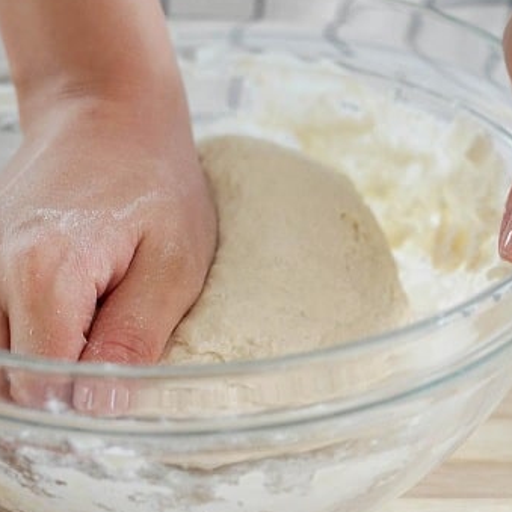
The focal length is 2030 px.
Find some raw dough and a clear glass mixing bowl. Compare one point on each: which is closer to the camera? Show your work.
Raw dough: pixel (287, 260), depth ≈ 68.3 cm
Clear glass mixing bowl: pixel (172, 417), depth ≈ 58.1 cm
Depths: 58.1 < 68.3
Closer: clear glass mixing bowl
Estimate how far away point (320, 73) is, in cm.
81.8
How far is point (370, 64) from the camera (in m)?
0.81
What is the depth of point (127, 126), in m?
0.68
